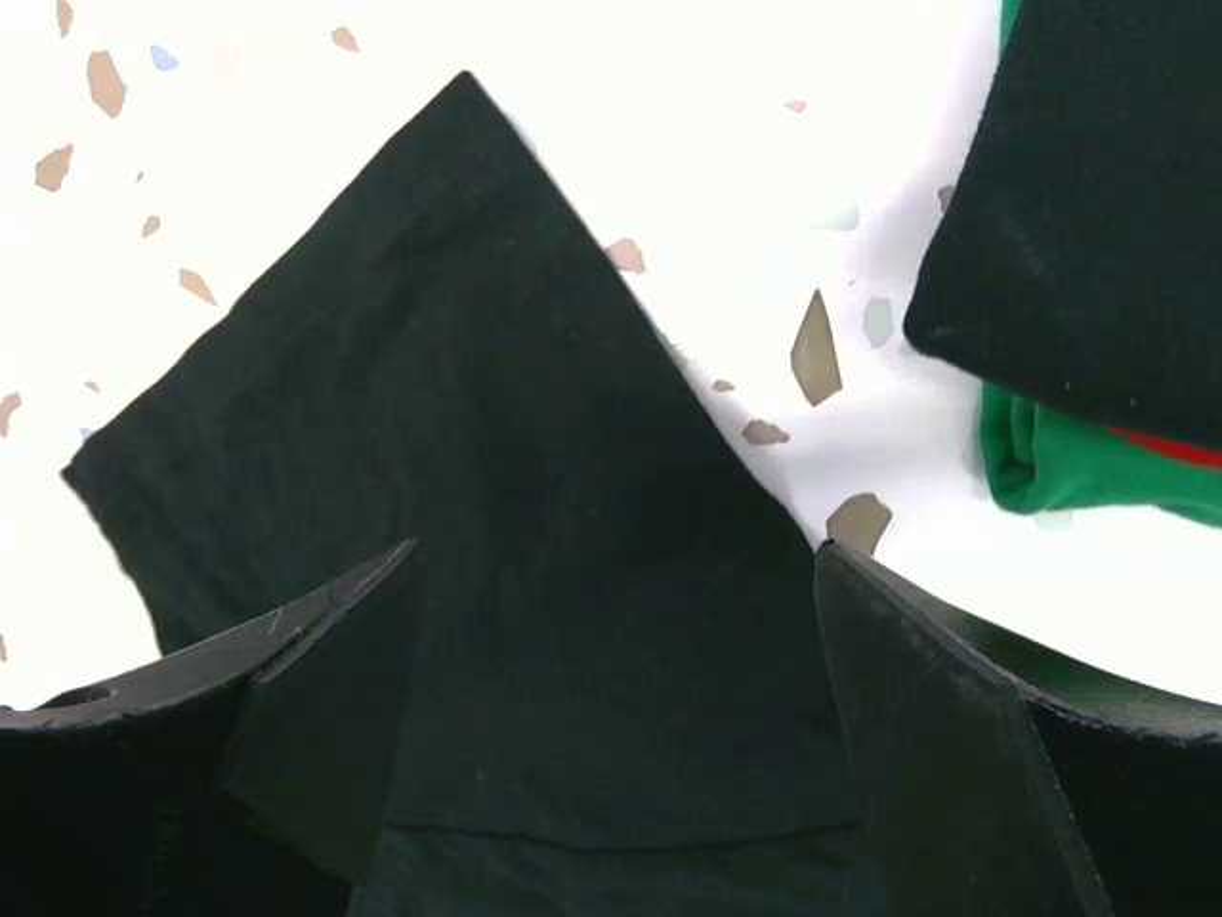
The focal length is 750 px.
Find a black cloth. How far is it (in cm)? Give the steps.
Location: (443, 373)
Edges: (261, 278), (665, 848)
Apparent size = sqrt((665 - 261)^2 + (848 - 278)^2) = 699 px
True size: about 20.0 cm
Distance = focal length * true size / apparent size = 750 * 20.0 / 699 = 21.5 cm
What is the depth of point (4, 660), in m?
0.261
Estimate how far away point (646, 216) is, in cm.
18.5
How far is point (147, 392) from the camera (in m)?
0.226
